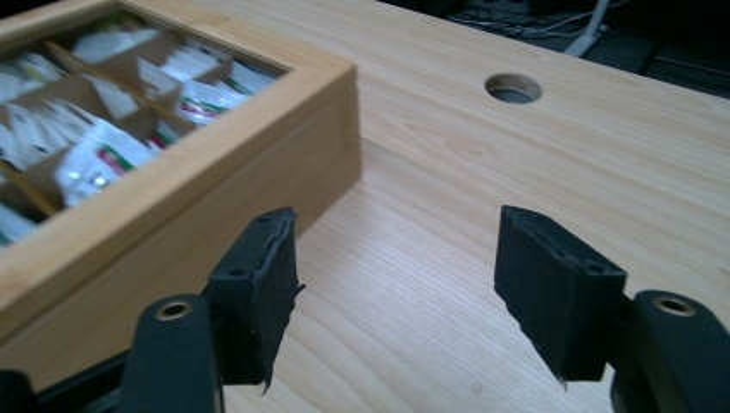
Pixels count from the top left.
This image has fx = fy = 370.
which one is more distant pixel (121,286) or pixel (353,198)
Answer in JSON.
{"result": "pixel (353,198)"}

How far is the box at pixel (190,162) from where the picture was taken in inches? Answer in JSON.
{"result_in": 6.0}

